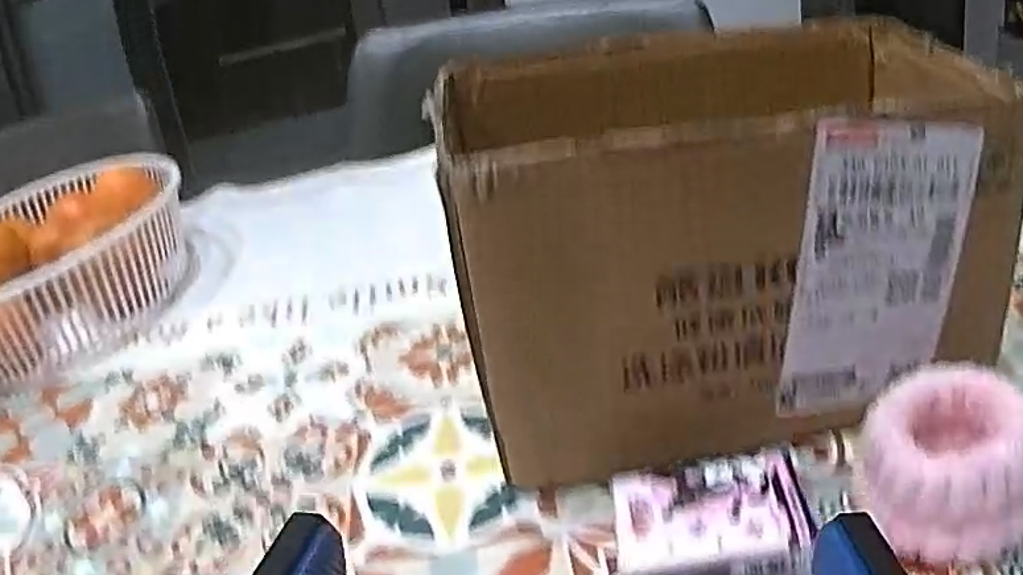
Operator: Depth to the cardboard box at (642, 248), please. [m] Reply in plain English.
Robot: The cardboard box at (642, 248) has a depth from the camera of 0.284 m.
Operator: The pink tissue pack — real length in m? Reply in plain English.
Robot: Based on the photo, the length of the pink tissue pack is estimated at 0.070 m.
